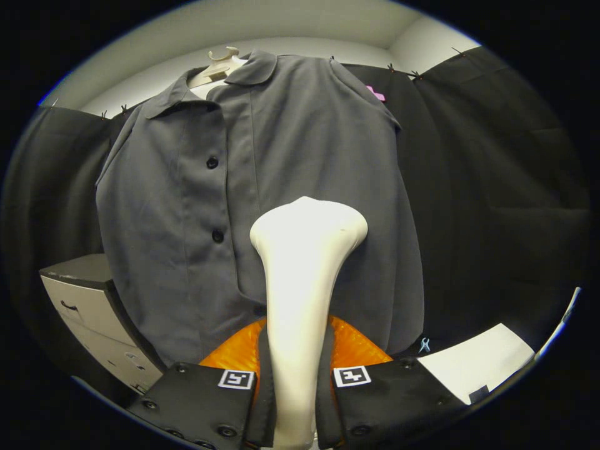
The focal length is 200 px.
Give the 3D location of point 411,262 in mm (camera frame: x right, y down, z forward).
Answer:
(128, 47, 207)

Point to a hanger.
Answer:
(219, 65)

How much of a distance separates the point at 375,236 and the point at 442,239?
0.861 m

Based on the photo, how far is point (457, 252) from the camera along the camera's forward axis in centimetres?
76.1

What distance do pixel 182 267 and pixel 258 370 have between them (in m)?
0.202

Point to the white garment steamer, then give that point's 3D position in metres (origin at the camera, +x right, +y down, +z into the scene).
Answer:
(302, 280), at (0.002, 0.038, 0.117)

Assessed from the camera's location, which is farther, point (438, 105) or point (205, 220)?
point (438, 105)

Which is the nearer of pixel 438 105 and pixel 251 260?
pixel 251 260

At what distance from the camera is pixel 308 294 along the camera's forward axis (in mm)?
113

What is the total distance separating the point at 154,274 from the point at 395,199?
312mm

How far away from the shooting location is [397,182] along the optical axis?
187 mm

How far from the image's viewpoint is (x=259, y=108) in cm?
22.5

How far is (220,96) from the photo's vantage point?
0.725ft

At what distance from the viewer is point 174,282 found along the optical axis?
0.728 ft

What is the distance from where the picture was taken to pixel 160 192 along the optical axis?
8.80 inches

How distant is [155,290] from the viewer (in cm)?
21.9

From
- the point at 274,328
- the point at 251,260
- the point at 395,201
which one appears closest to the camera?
the point at 274,328

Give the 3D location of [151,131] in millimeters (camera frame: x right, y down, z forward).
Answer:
(-231, -173, 225)

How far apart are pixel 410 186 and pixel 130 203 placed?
974 millimetres
